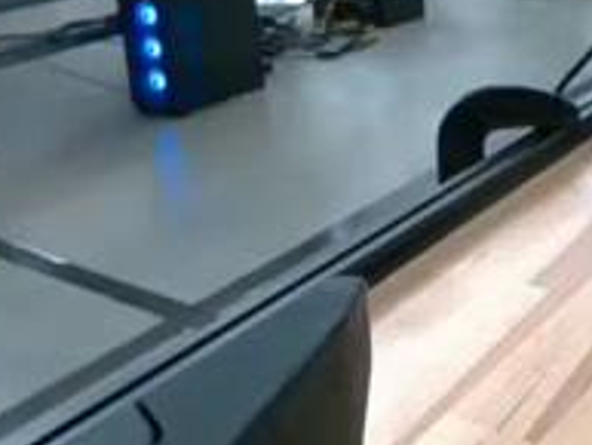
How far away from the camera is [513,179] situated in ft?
2.073

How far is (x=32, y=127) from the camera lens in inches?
133.90

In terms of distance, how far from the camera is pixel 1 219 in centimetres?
270.6

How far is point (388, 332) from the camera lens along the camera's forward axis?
0.487 metres

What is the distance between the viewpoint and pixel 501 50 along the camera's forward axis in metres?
3.664

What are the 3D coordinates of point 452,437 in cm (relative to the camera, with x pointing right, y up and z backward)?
(6.4, -8.7, -40.3)

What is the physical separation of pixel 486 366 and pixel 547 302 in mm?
66

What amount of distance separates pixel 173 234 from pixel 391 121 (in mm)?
902

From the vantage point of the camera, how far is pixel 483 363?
1.478ft

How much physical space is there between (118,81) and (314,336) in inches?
150.39

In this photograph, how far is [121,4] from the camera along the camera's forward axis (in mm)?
3342

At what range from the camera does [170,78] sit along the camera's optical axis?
3.357 metres

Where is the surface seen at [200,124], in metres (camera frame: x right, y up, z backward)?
(-0.282, 0.314, -3.264)

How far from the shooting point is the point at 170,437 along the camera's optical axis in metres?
0.074

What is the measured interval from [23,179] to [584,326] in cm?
264.2

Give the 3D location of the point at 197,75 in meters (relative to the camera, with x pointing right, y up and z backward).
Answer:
(-0.308, 0.494, -3.429)
